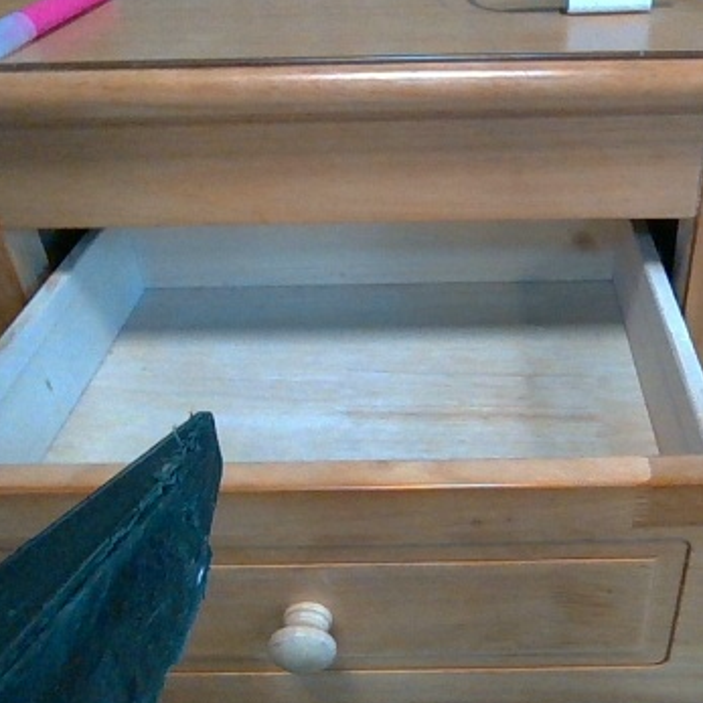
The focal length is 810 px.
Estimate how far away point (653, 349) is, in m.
0.44
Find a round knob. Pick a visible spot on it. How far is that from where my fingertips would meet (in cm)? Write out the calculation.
Where the fingertips would meet: pixel (534, 434), depth ≈ 10.0 cm
Round knob: pixel (306, 639), depth ≈ 29.5 cm
Ahead = object depth - fingertip depth = 29.5 - 10.0 = 19.5 cm
Right of the fingertips ≈ -6.8 cm
Down from the fingertips ≈ 12.0 cm
Total distance = sqrt(ahead^2 + right^2 + down^2) = sqrt(19.5^2 + (-6.8)^2 + 12.0^2) = 23.9 cm
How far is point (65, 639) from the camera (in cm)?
6.8
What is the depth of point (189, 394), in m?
0.47
